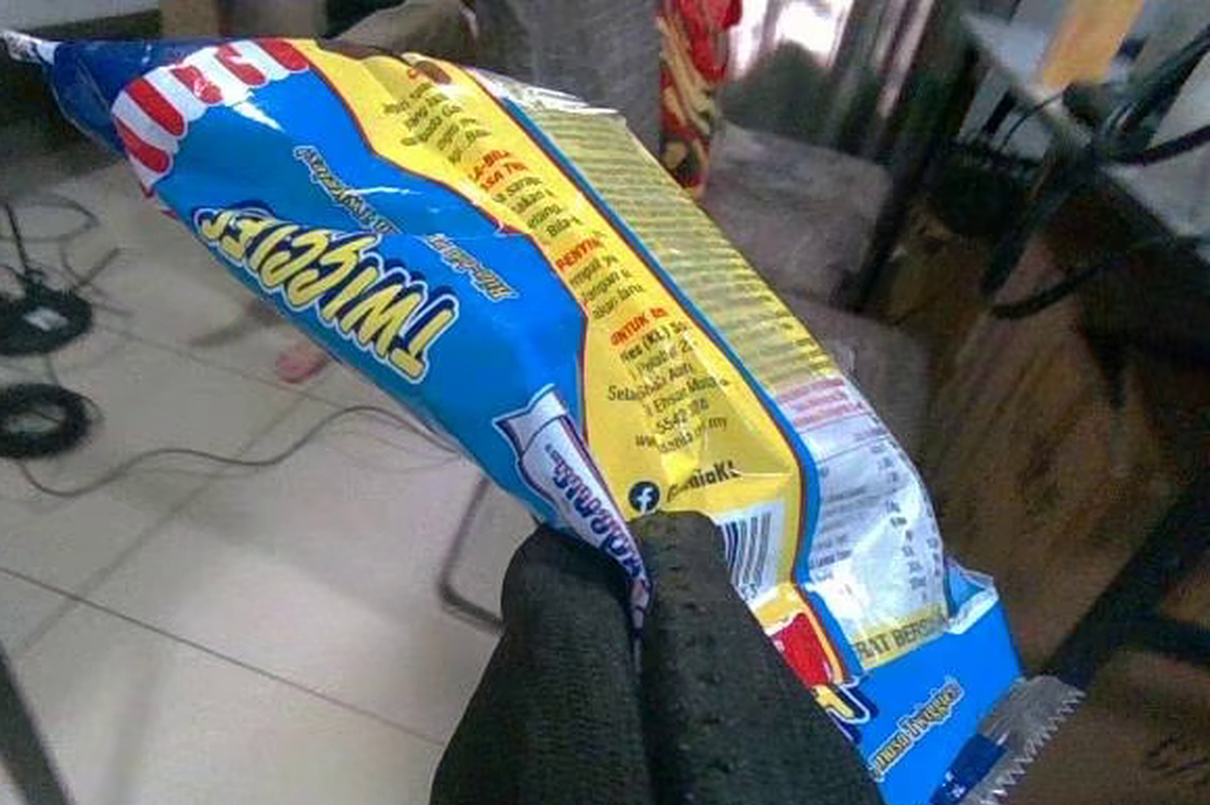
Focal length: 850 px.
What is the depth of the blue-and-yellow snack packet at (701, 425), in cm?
12.1
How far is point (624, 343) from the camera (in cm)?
11.3
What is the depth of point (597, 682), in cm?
6.6
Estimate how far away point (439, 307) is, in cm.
9.7
